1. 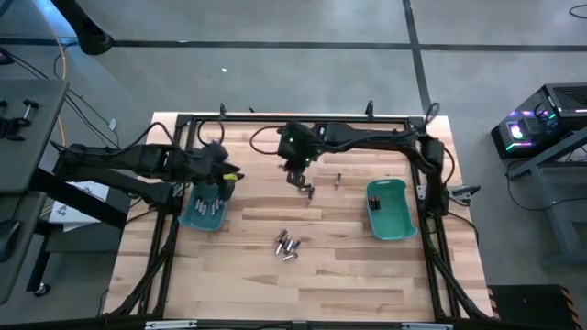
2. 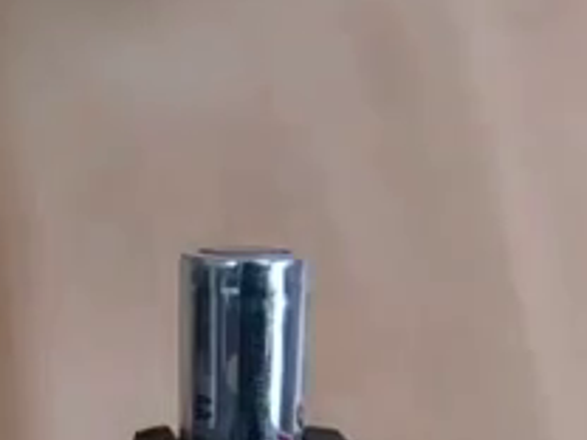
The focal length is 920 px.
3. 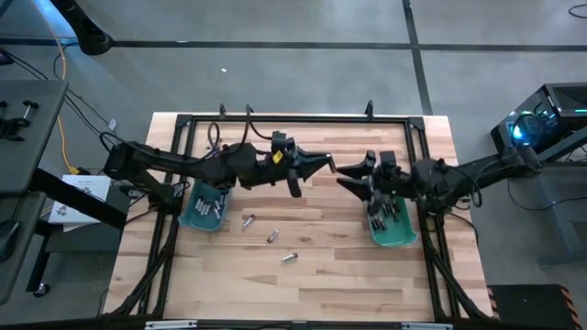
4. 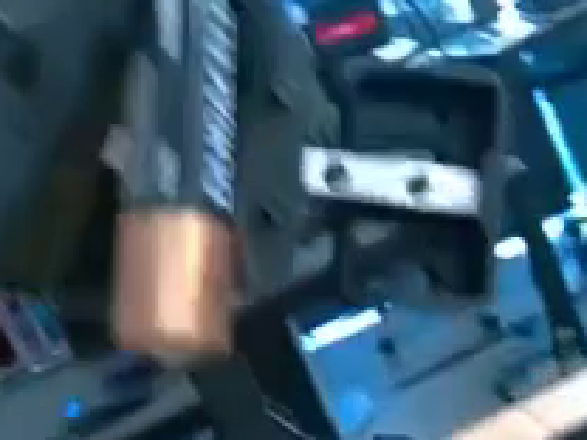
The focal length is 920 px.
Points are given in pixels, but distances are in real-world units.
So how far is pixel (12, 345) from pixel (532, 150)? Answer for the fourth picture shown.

83.3 inches

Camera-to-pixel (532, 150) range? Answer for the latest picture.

138.5 inches

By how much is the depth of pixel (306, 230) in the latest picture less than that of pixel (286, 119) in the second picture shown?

2.5 inches

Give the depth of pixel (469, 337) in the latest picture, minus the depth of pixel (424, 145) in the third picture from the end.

116.7 inches

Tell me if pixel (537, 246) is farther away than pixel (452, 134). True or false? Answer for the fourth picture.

True

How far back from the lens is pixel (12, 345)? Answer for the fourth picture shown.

85.2 inches

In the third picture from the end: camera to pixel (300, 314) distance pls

3.8 inches

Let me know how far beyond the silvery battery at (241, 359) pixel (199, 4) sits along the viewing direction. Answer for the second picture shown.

7.6 inches

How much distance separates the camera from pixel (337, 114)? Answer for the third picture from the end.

10.8 inches

